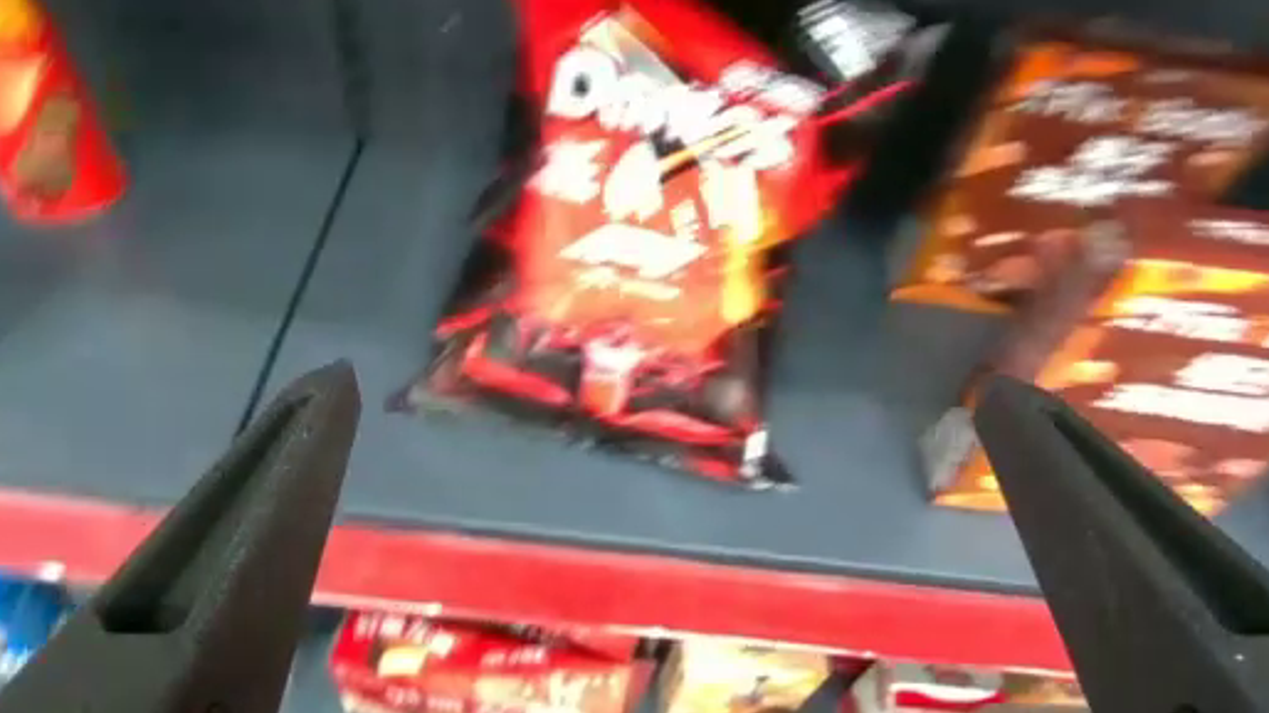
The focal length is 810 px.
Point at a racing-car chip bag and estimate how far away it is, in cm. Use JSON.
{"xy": [682, 159], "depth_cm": 32.8}
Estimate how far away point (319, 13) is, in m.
0.47
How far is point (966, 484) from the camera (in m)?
0.39
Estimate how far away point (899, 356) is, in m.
0.47
